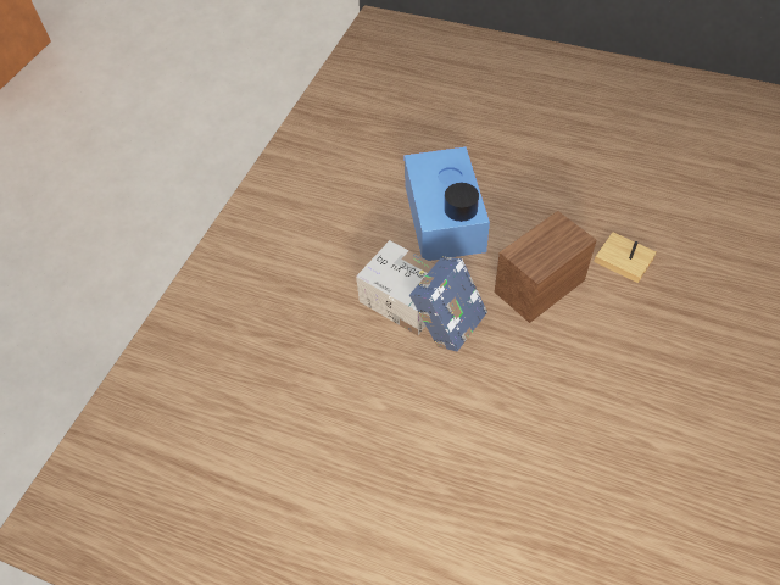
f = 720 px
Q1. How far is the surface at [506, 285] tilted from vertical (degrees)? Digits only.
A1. 0

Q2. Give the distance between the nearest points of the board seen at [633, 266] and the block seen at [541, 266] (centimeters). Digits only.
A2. 3.5

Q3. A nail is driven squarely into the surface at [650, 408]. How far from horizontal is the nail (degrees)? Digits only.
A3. 90

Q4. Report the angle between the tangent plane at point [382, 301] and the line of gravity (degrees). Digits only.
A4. 0

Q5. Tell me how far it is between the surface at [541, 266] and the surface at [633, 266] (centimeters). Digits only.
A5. 17.1

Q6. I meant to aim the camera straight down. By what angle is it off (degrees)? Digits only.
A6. 36

